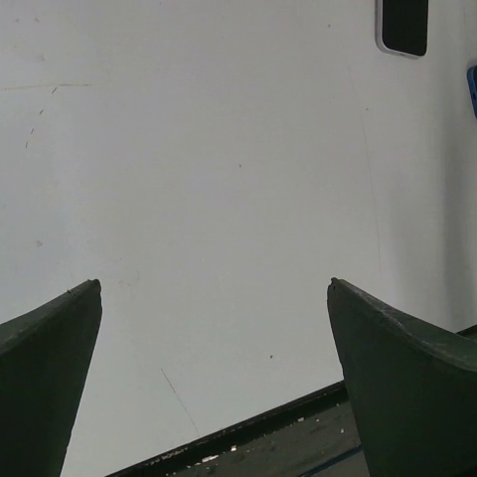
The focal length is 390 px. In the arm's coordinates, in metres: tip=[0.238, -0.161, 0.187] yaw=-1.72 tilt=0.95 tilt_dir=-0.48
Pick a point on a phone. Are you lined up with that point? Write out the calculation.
Phone: pixel (401, 19)
Going straight down, the gripper lands at: (125, 257)
Gap right in the picture ≈ 0.297 m
Gap up in the picture ≈ 0.247 m
Picture right, in the arm's axes = (cos(yaw), sin(yaw)) = (cos(-1.72), sin(-1.72)) = (-0.149, -0.989)
Picture up, in the arm's axes = (-sin(yaw), cos(yaw)) = (0.989, -0.149)
Move = gap right × picture right + gap up × picture up = 0.297 × (-0.149, -0.989) + 0.247 × (0.989, -0.149) = (0.200, -0.331) m
Goal = tip + move = (0.238, -0.161) + (0.200, -0.331) = (0.438, -0.492) m
Distance to move = √(0.200² + (-0.331)²) = 0.387 m
Lined up (within 0.02 m)? 0.387 ≥ 0.02, so no
